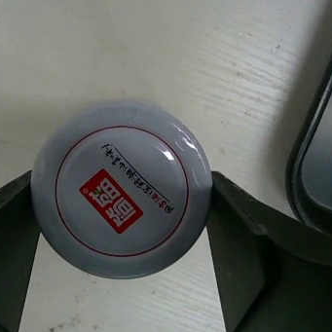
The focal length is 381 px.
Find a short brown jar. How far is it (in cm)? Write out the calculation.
Location: (121, 192)
Opposite edges: (41, 226), (203, 153)
Apparent size = sqrt((203 - 41)^2 + (226 - 153)^2) = 178 px
Physical size: about 5.9 cm
Depth = focal length * physical size / apparent size = 381 * 5.9 / 178 = 12.6 cm
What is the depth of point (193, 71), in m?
0.22
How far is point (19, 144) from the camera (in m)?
0.23
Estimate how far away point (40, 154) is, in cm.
12.7
